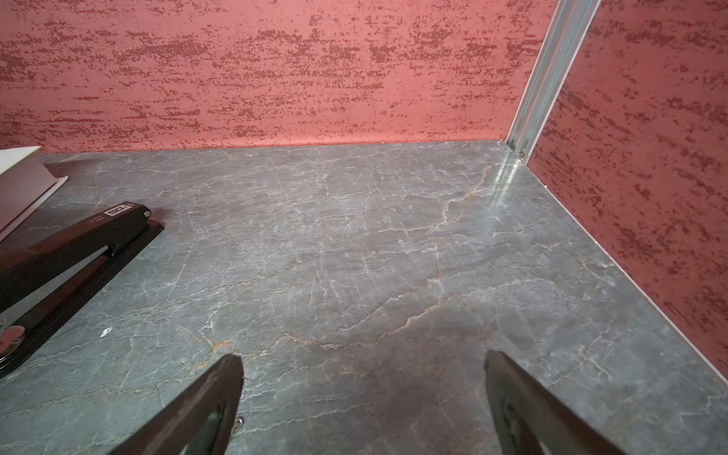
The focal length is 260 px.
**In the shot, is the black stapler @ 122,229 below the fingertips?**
No

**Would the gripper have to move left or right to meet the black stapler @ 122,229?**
Left

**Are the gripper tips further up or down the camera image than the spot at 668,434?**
Up

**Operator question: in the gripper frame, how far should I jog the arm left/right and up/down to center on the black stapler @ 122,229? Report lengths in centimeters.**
Left 22.9 cm / down 2.7 cm

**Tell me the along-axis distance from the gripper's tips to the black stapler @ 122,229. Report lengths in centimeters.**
Approximately 15.1 cm

